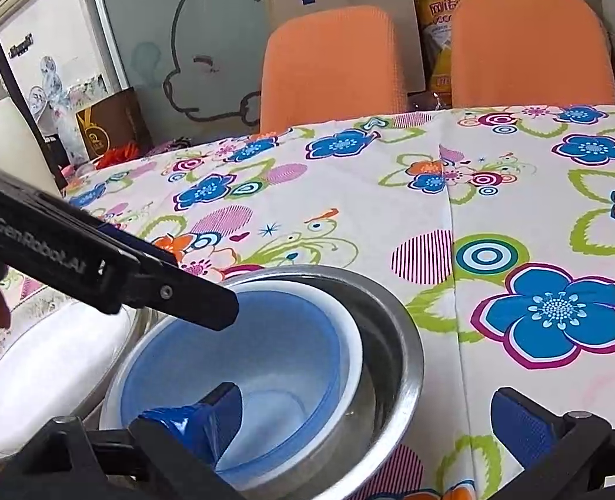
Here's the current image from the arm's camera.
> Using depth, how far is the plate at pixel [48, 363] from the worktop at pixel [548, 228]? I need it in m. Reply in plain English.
The straight-line distance between the plate at pixel [48, 363] and the worktop at pixel [548, 228] is 0.360 meters.
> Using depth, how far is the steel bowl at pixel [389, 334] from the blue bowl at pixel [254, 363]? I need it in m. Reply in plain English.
The straight-line distance between the steel bowl at pixel [389, 334] and the blue bowl at pixel [254, 363] is 0.077 meters.
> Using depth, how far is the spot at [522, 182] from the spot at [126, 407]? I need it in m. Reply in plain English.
The straight-line distance between the spot at [522, 182] and the spot at [126, 407] is 0.324 meters.
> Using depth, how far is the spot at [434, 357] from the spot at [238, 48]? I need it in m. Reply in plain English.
The straight-line distance between the spot at [434, 357] and the spot at [238, 48] is 1.570 meters.
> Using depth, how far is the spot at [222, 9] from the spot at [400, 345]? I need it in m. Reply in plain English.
The straight-line distance between the spot at [222, 9] and the spot at [400, 345] is 1.614 meters.
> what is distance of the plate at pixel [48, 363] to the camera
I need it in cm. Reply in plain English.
From the viewpoint of this photo, the plate at pixel [48, 363] is 26.3 centimeters away.
